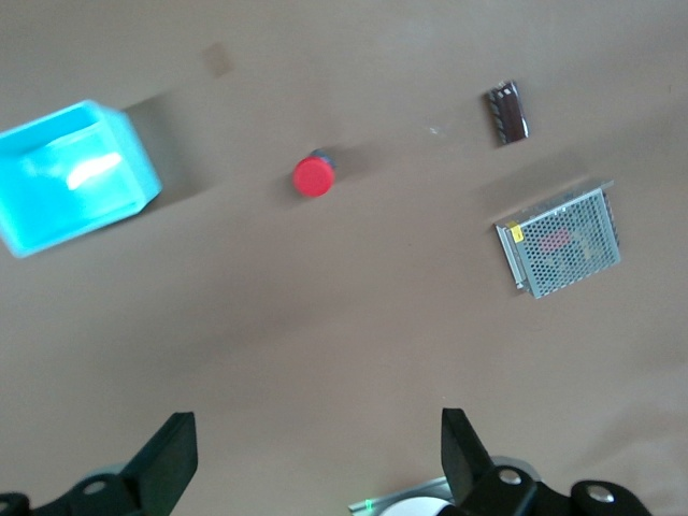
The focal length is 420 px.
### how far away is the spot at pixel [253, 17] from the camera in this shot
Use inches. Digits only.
16.8

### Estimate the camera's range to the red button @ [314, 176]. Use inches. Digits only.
16.1

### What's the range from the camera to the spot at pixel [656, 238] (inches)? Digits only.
20.7

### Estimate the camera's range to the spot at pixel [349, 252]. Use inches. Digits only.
20.2

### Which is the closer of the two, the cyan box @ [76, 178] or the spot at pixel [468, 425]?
spot at pixel [468, 425]

